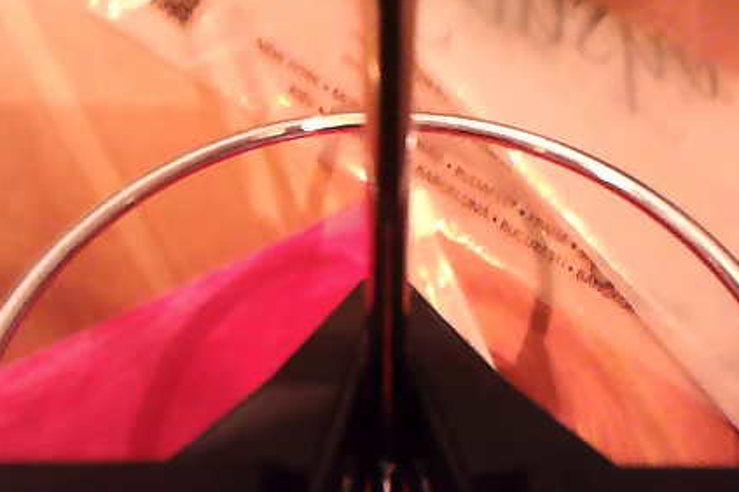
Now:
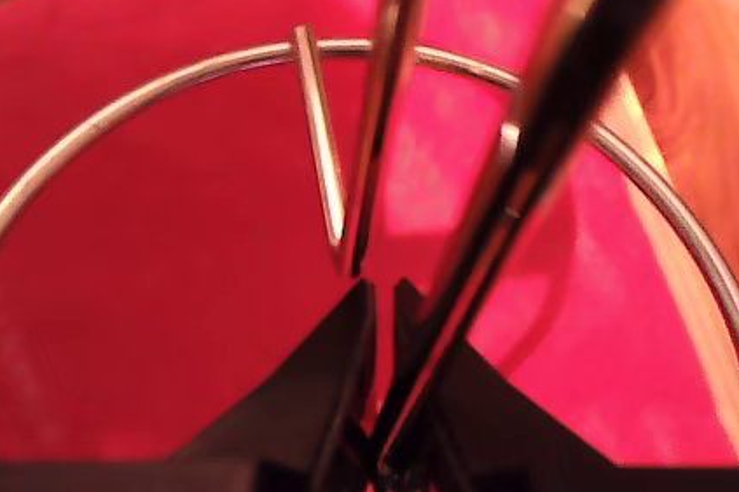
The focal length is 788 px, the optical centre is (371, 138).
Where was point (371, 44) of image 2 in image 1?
hidden
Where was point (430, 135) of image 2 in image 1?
out of view
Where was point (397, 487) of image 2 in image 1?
on the gripper
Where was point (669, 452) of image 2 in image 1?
out of view
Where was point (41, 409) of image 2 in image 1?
out of view
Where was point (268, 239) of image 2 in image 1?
out of view
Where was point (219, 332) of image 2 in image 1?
out of view
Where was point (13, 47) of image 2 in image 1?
out of view
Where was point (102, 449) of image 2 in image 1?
out of view
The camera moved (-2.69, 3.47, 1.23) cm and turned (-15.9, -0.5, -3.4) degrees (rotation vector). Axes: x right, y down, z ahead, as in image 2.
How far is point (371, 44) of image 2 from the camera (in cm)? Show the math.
In image 1: hidden, so can't triangulate
Depth by eye: about 18.7 cm
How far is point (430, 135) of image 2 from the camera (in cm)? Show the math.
In image 1: out of view, so can't triangulate
Depth by eye: about 18.9 cm
